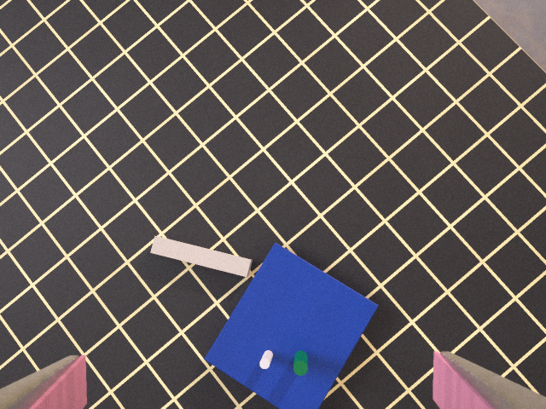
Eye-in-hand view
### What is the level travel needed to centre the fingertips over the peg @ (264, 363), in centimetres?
3.0 cm.

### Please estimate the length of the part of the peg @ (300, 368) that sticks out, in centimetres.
3.3 cm.

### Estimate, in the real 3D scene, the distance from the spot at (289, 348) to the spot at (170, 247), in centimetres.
10.1 cm.

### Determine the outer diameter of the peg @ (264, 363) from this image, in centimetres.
0.6 cm.

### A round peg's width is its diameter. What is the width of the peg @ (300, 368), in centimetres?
0.8 cm.

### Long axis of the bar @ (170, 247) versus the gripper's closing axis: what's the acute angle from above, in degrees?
14°.

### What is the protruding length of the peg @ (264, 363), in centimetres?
2.8 cm.

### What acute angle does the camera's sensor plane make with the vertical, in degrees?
82°.

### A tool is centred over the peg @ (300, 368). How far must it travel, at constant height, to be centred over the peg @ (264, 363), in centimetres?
2.0 cm.

